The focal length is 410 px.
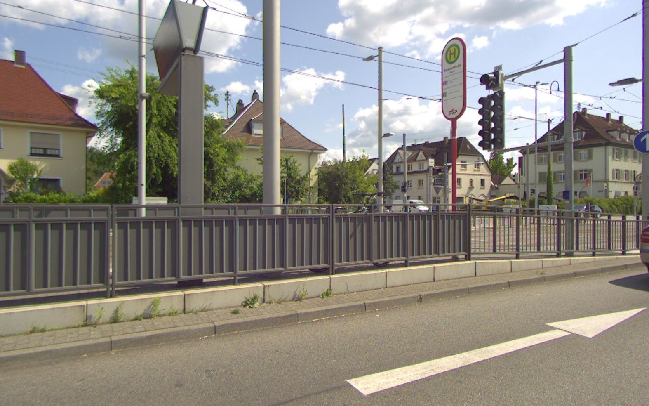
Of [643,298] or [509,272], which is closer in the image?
[643,298]

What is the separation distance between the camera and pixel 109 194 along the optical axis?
23955 mm

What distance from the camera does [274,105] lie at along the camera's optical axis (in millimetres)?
5631

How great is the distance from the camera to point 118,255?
14.2 ft

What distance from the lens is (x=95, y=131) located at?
83.6 ft

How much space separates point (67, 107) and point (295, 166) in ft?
53.6

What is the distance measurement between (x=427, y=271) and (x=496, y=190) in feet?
250

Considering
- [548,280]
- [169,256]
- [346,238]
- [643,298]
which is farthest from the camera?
[548,280]

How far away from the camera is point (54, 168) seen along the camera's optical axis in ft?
85.2

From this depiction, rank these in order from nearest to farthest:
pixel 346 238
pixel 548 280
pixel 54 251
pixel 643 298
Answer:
pixel 54 251 → pixel 346 238 → pixel 643 298 → pixel 548 280

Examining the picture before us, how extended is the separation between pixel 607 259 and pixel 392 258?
216 inches

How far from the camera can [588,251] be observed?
962 cm

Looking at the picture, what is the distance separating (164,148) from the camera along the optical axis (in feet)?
79.5

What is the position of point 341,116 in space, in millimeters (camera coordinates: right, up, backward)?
(1869, 9300, -45587)

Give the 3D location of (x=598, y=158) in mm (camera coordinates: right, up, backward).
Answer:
(40666, 6329, -62345)

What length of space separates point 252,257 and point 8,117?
26.9 meters

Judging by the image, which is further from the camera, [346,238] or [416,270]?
[416,270]

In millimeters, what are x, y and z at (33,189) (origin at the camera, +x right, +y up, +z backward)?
(-18977, 848, -25605)

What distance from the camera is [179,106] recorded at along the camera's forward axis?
4801 mm

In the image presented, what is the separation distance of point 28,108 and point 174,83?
90.3ft

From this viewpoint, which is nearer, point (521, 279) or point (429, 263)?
point (429, 263)

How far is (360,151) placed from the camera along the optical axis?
41885 millimetres

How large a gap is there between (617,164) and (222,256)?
2940 inches
